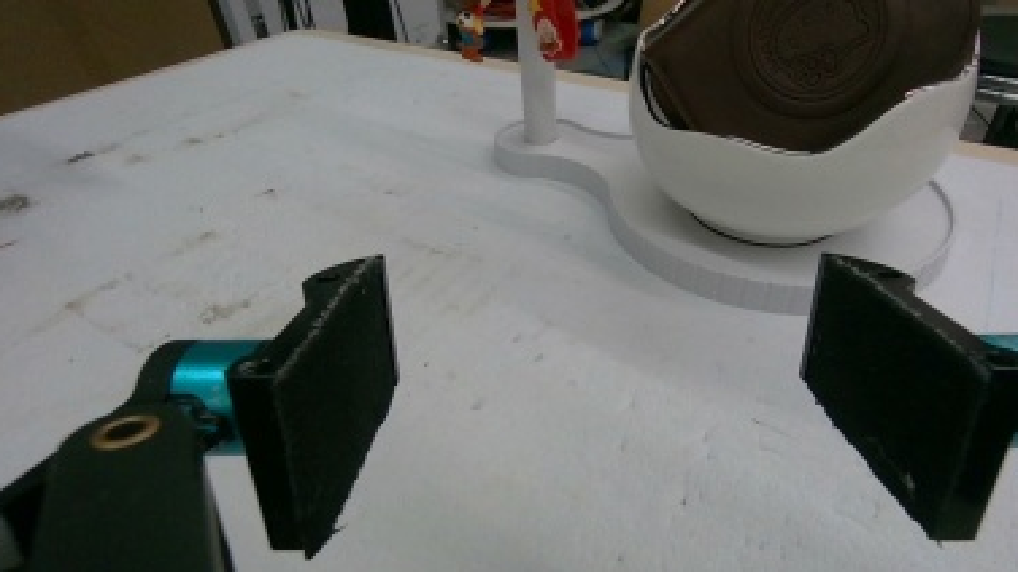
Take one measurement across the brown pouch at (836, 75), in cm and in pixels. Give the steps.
Real size ≈ 10.8 cm
Endpoints: (646, 75), (954, 75)
Size in the image = 954 − 646 = 308 px
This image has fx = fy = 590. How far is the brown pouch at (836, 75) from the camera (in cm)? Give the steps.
Depth = focal length × real size ÷ size in the image = 590 × 10.8 ÷ 308 = 20.7 cm
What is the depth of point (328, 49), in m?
0.578
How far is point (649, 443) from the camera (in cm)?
19.7
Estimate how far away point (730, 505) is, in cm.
17.8
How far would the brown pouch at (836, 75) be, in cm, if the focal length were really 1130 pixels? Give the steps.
Depth = focal length × real size ÷ size in the image = 1130 × 10.8 ÷ 308 = 39.6 cm
